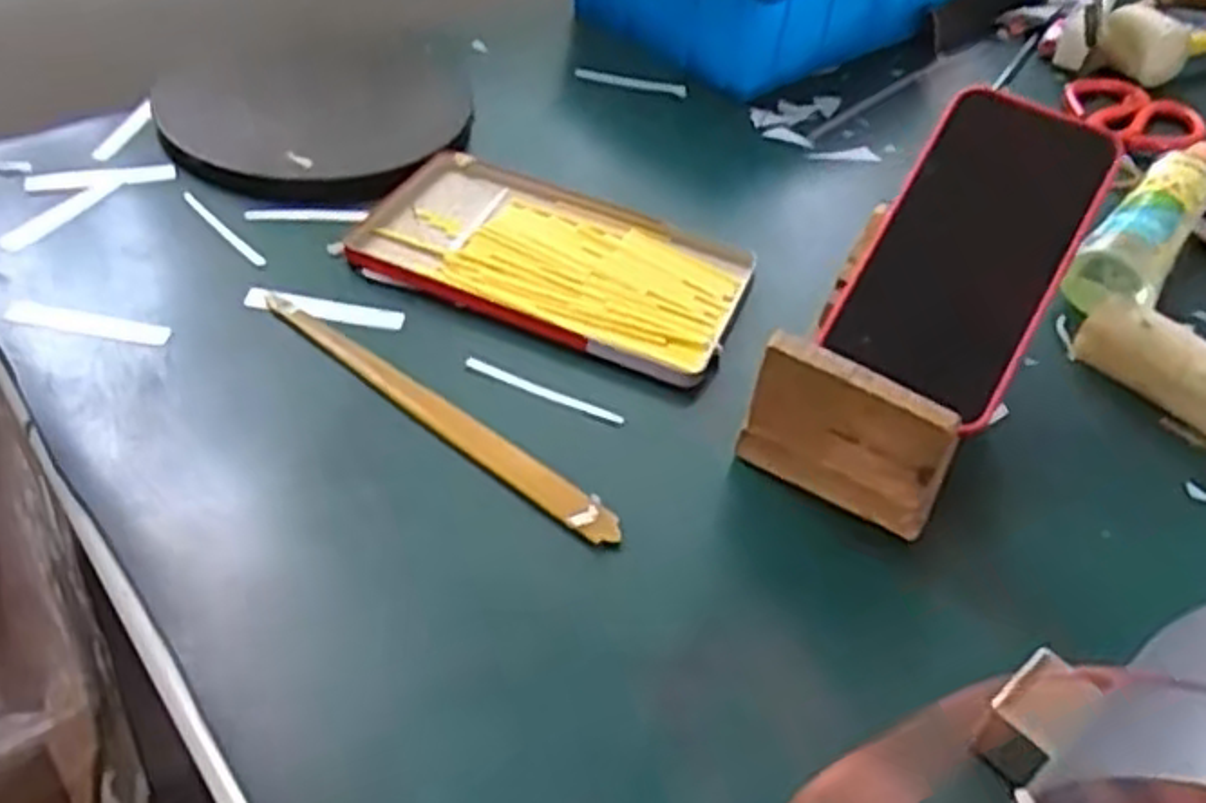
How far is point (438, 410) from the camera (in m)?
0.461
